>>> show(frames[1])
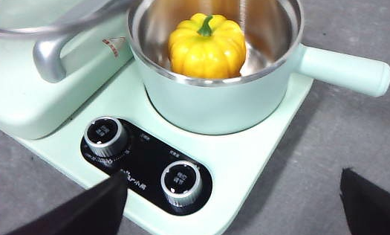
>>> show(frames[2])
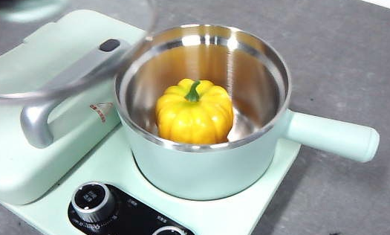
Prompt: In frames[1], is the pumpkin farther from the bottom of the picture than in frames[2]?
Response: yes

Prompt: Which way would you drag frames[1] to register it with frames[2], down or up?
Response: down

